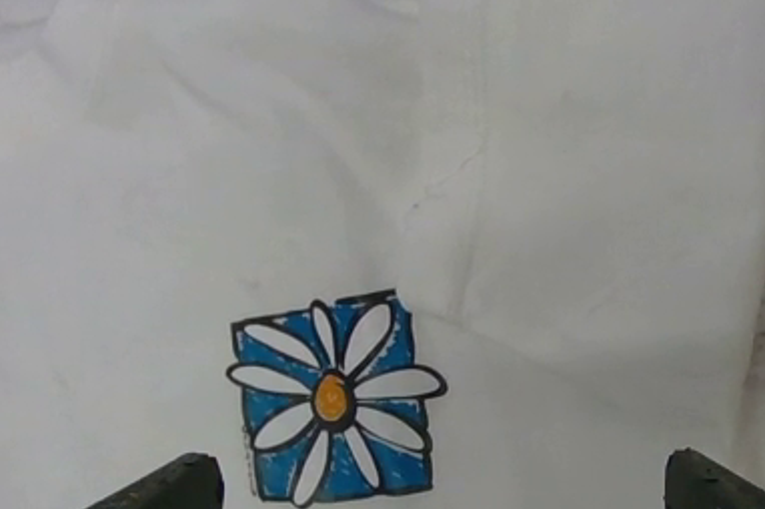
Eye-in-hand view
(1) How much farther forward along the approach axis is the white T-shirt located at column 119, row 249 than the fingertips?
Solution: 14.7 cm from the fingertips.
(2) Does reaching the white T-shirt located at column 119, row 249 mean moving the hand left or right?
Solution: Looks like left.
